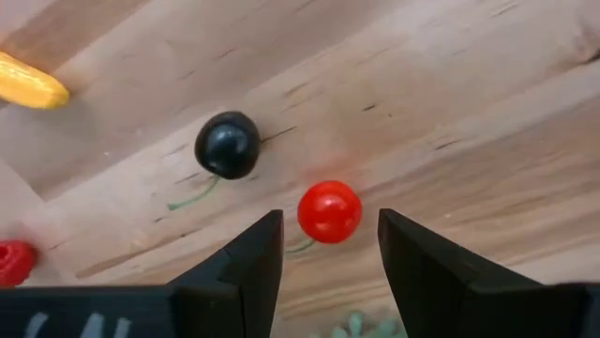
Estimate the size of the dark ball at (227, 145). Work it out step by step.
Physical size ≈ 2.4 cm
Edge pixels: (214, 173), (244, 115)
Size in the image = √((244 - 214)² + (173 - 115)²) = 65 px
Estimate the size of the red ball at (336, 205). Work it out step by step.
Physical size ≈ 2.5 cm
Edge pixels: (307, 234), (352, 190)
Size in the image = √((352 - 307)² + (234 - 190)²) = 63 px
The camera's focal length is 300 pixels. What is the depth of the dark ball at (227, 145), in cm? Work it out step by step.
Distance from the camera = focal length × physical size / size in the image = 300 × 2.4 / 65 = 11.1 cm
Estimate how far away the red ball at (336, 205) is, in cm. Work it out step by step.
Distance from the camera = focal length × physical size / size in the image = 300 × 2.5 / 63 = 11.9 cm
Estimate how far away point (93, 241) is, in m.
0.159
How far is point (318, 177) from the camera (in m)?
0.130
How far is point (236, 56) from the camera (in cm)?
11.3
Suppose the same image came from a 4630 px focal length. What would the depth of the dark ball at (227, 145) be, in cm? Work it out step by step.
Distance from the camera = focal length × physical size / size in the image = 4630 × 2.4 / 65 = 171.0 cm
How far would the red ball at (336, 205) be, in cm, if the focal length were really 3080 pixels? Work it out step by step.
Distance from the camera = focal length × physical size / size in the image = 3080 × 2.5 / 63 = 122.2 cm
